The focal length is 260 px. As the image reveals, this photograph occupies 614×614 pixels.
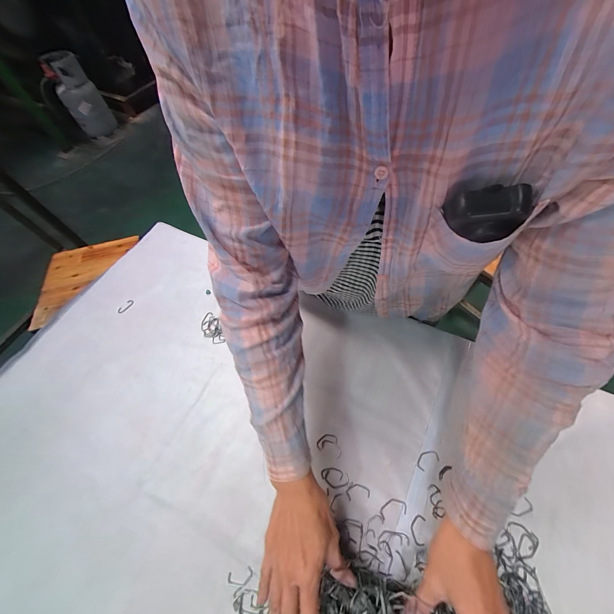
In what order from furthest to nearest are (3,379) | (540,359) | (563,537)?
(3,379) → (563,537) → (540,359)

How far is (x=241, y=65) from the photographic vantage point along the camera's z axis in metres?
0.171

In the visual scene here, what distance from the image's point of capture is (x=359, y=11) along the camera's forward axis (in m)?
0.142

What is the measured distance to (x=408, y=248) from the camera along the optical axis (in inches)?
10.01

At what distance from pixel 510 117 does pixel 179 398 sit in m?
0.540

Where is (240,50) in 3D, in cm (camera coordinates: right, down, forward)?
(-4.2, -16.4, 16.6)

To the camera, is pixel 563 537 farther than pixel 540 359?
Yes

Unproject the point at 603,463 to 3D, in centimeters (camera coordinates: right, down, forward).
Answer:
(43.0, 22.7, 37.8)

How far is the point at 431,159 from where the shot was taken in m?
0.195

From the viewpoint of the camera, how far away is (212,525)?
1.226ft

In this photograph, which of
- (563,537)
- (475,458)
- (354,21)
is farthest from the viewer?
(563,537)

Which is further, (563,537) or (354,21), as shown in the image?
(563,537)

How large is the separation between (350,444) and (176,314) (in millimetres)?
429

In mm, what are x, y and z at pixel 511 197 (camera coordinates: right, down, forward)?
(134, -72, 171)

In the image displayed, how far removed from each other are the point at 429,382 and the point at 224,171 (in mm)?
436

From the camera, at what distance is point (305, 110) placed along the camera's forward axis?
7.07 inches

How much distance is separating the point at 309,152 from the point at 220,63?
0.076 meters

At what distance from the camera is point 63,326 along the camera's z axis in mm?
542

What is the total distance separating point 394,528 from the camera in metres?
0.359

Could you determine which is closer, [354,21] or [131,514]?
[354,21]

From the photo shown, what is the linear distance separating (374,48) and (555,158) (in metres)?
0.135

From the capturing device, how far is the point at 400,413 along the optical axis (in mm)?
431
